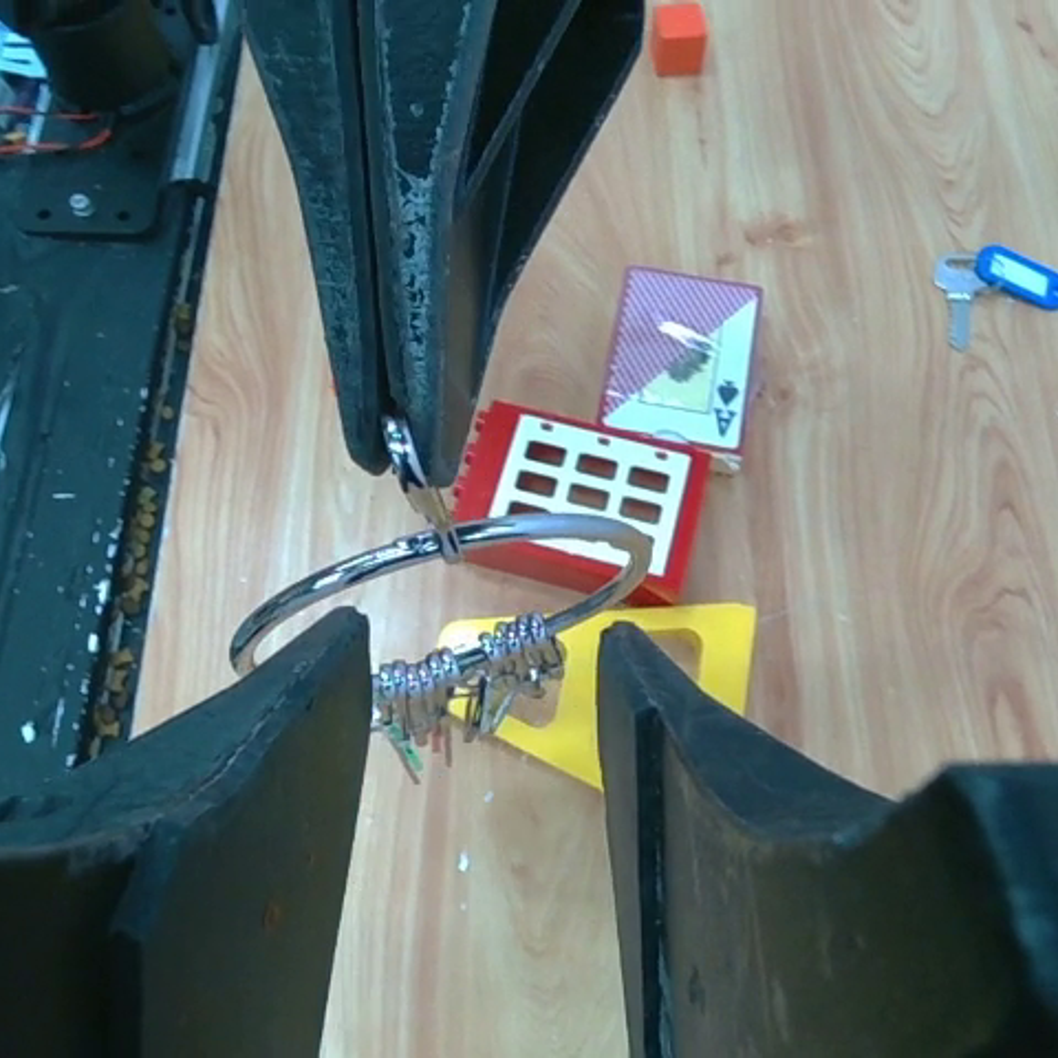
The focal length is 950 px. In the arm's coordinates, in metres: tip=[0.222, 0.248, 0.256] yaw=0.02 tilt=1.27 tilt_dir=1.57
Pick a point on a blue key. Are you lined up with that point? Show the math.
Blue key: at (1012, 274)
Spot straight below the gripper: (478, 802)
Gap right in the picture ~ 0.256 m
Gap up in the picture ~ 0.244 m
Picture right, in the arm's axes = (cos(yaw), sin(yaw)) = (cos(0.02), sin(0.02)) = (1.000, 0.020)
Picture up, in the arm's axes = (-sin(yaw), cos(yaw)) = (-0.020, 1.000)
Move = gap right * picture right + gap up * picture up = 0.256 * (1.000, 0.020) + 0.244 * (-0.020, 1.000) = (0.251, 0.249) m
New position = tip + move = (0.222, 0.248) + (0.251, 0.249) = (0.473, 0.497) m
Length of the move = sqrt(0.251**2 + 0.249**2) = 0.354 m
Lined up (within 0.02 m)? 0.354 >= 0.02, so no
